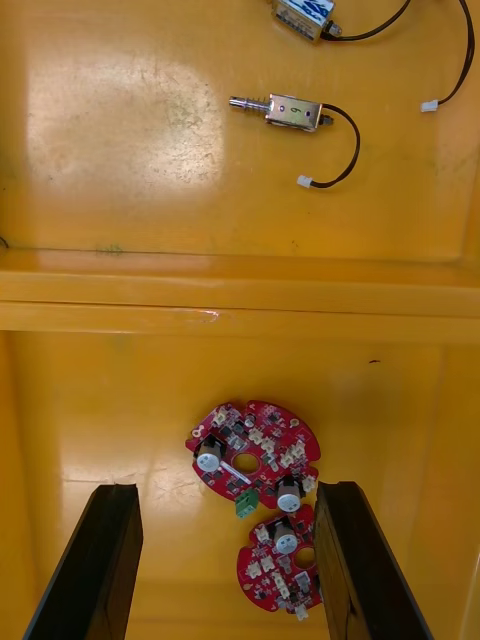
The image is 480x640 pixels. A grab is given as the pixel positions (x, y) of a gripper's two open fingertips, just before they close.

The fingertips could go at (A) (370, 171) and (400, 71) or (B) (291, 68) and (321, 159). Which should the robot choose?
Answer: B

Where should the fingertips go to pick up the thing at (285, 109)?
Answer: [[265, 144], [281, 78]]

